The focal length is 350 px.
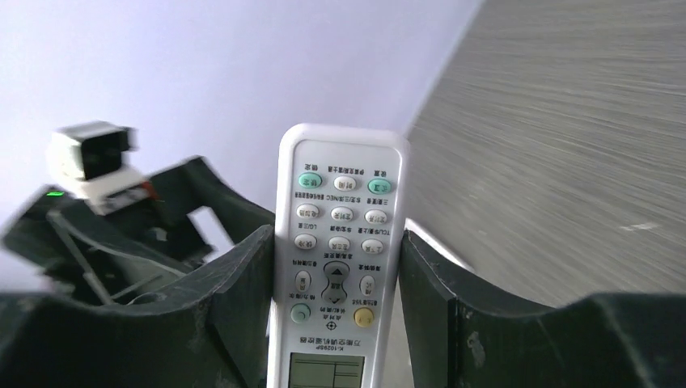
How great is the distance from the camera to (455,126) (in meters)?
0.551

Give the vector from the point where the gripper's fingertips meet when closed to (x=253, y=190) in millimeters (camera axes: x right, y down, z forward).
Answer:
(-186, -27, 574)

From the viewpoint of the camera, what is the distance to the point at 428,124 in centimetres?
61.7

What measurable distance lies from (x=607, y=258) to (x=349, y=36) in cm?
54.1

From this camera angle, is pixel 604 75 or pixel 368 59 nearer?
pixel 604 75

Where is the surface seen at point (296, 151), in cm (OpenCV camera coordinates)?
(-1.7, -1.5, 12.2)

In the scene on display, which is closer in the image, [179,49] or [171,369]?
[171,369]

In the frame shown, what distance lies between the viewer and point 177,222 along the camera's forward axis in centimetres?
32.8

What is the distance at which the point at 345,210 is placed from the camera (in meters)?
0.127

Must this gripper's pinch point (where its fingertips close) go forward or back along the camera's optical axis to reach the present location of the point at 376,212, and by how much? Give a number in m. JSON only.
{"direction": "back", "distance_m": 0.022}

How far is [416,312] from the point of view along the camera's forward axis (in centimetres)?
11.1

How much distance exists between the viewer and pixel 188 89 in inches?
24.11

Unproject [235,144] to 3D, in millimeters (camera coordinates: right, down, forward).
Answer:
(-212, -98, 674)

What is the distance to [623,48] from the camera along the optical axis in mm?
359

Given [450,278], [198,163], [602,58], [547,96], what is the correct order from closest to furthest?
[450,278] → [198,163] → [602,58] → [547,96]

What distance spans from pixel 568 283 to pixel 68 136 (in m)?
0.446

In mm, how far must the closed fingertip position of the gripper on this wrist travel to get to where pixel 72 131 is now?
267

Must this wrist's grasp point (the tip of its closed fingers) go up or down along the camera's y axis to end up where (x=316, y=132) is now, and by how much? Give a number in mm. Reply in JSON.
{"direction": "up", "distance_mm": 39}

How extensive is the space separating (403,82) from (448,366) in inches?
27.42

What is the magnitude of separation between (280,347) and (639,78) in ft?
1.329

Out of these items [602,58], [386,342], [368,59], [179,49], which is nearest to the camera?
[386,342]

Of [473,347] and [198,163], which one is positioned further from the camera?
[198,163]

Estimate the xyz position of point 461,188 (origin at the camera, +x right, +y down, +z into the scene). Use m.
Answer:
(0.163, -0.009, 0.488)

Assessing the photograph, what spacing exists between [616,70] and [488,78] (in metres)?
0.188

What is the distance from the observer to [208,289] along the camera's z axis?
0.262ft

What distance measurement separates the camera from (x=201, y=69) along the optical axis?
60.5cm

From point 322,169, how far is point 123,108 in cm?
62.0
